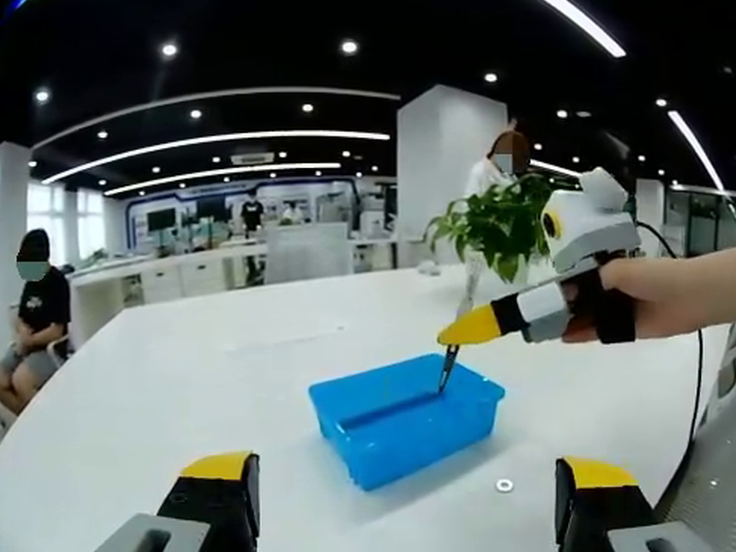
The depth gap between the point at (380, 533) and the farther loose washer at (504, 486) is 3.0 centimetres.
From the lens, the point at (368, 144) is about 489.3 centimetres away.
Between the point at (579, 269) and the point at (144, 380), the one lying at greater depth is the point at (144, 380).
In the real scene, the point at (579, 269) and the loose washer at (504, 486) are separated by 19.0 centimetres, point to point.
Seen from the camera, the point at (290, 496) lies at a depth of 21.9 centimetres.
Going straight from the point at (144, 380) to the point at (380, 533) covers 45.6 centimetres.
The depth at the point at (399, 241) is 324.1 centimetres.
